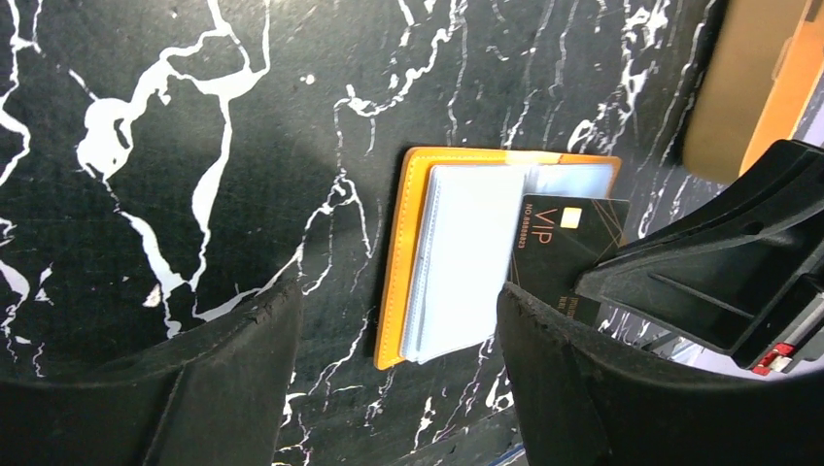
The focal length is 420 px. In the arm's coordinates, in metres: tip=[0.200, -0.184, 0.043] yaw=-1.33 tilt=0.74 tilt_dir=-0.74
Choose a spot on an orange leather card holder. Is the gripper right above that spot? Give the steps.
Orange leather card holder: at (396, 262)
Spot straight below the gripper: (354, 253)
Error right in the picture ≈ 0.017 m
Error up in the picture ≈ -0.007 m
Picture right, in the arm's axes = (cos(yaw), sin(yaw)) = (cos(-1.33), sin(-1.33)) = (0.238, -0.971)
Picture up, in the arm's axes = (-sin(yaw), cos(yaw)) = (0.971, 0.238)
Move = error right × picture right + error up × picture up = 0.017 × (0.238, -0.971) + (-0.007) × (0.971, 0.238) = (-0.003, -0.018) m
Target = tip + move = (0.200, -0.184) + (-0.003, -0.018) = (0.197, -0.202) m
Length of the move = √((-0.003)² + (-0.018)²) = 0.018 m
Lined up (within 0.02 m)? 0.018 < 0.02, so yes
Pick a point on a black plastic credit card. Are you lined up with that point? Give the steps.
Black plastic credit card: at (564, 255)
Spot straight below the gripper: (354, 253)
Error right in the picture ≈ 0.105 m
Error up in the picture ≈ -0.024 m
Picture right, in the arm's axes = (cos(yaw), sin(yaw)) = (cos(-1.33), sin(-1.33)) = (0.238, -0.971)
Picture up, in the arm's axes = (-sin(yaw), cos(yaw)) = (0.971, 0.238)
Move = error right × picture right + error up × picture up = 0.105 × (0.238, -0.971) + (-0.024) × (0.971, 0.238) = (0.002, -0.108) m
Target = tip + move = (0.200, -0.184) + (0.002, -0.108) = (0.202, -0.292) m
Length of the move = √(0.002² + (-0.108)²) = 0.108 m
Lined up (within 0.02 m)? 0.108 ≥ 0.02, so no
